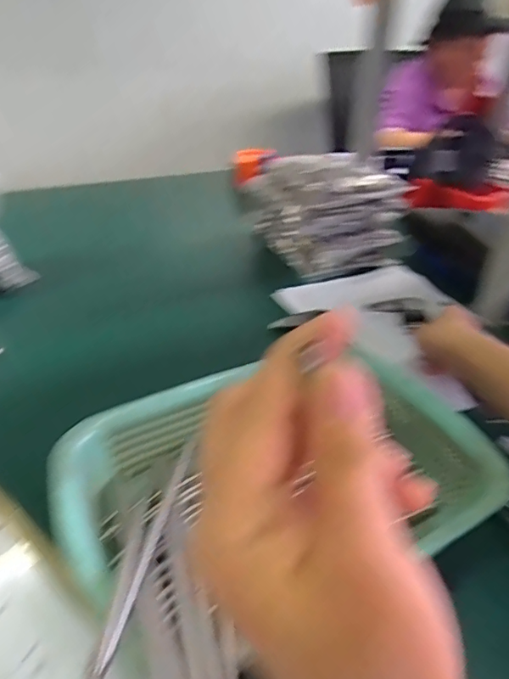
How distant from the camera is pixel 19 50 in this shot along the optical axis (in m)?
1.810

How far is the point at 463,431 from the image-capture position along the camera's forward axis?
41.3 cm

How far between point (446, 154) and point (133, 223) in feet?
1.967

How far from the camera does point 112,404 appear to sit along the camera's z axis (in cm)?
76.3

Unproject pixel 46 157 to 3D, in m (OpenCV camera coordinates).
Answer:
(-0.836, -0.731, 2.075)

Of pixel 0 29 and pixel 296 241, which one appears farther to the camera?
pixel 0 29

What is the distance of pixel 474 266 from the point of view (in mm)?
722

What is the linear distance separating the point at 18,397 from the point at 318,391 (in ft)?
2.301

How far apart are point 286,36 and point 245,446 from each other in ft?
5.036

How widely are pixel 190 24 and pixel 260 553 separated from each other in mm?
1813

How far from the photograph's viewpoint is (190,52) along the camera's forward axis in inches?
65.58

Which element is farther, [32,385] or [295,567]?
[32,385]

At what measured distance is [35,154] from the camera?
6.767ft

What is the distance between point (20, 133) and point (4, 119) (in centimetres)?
7.1

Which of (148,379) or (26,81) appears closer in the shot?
(148,379)

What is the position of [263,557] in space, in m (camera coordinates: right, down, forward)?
(0.002, 0.053, 0.127)

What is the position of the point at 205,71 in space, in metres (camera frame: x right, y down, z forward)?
(-0.160, -0.879, 1.696)

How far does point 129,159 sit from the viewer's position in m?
2.039

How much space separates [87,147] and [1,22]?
471 mm

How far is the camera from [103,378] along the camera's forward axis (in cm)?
75.6

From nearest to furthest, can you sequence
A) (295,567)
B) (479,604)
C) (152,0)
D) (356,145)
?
1. (295,567)
2. (479,604)
3. (356,145)
4. (152,0)

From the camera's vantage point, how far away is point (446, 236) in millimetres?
732

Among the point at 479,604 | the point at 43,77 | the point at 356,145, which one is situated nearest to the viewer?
the point at 479,604
